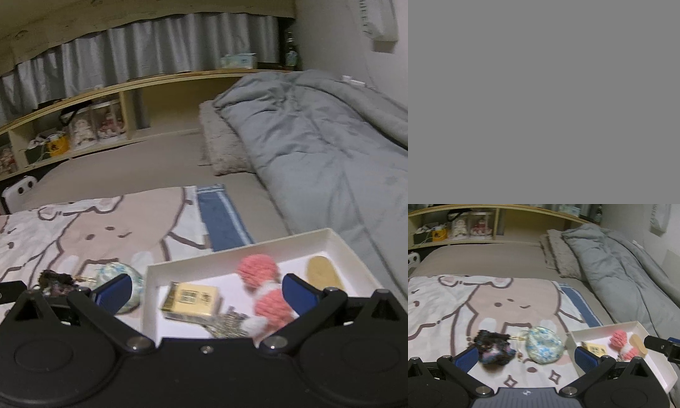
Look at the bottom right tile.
Prompt: How wide must the gripper open to fit around the round blue-flowered pouch at pixel column 543, row 346 in inches? Leave out the unit.
Response: 3.6

Prompt: Which has the larger depth value, the tan oval block at pixel column 639, row 344 or the grey duvet at pixel column 624, row 264?
Response: grey duvet

